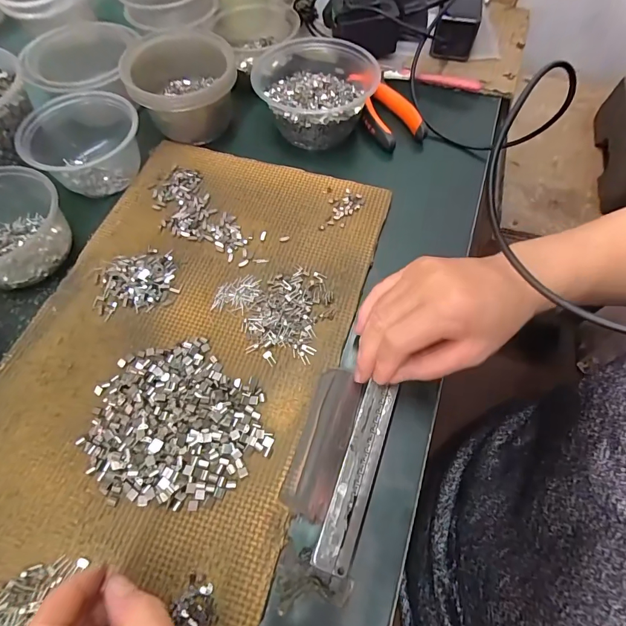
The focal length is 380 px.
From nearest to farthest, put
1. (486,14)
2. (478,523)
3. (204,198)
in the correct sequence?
(478,523)
(204,198)
(486,14)

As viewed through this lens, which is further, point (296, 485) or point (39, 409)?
point (39, 409)

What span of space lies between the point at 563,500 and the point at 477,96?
0.475 metres

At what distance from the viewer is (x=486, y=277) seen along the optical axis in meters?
0.249

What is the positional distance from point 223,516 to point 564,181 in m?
0.489

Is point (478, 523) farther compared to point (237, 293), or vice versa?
point (237, 293)

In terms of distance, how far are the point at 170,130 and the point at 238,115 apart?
11.1 cm

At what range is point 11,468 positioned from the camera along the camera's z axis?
272 millimetres

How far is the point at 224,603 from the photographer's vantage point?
0.762 feet

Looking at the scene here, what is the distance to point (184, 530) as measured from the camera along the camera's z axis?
0.252 meters

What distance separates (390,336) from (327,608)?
174 mm

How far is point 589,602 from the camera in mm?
159

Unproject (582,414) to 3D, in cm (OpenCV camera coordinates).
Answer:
(15.2, 5.7, 21.3)

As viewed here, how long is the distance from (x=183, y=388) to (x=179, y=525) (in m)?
0.092

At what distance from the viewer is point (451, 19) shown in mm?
467

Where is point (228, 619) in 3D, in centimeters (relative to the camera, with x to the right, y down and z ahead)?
(-5.1, 18.5, 22.9)

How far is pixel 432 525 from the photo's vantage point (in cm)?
32.4

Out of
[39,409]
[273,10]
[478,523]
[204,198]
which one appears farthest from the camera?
[273,10]

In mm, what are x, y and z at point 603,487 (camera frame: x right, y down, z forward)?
(140, 84, 183)

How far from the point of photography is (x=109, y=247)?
0.364m

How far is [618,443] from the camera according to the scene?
0.607 feet

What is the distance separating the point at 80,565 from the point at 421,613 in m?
0.262

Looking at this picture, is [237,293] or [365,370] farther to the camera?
[237,293]
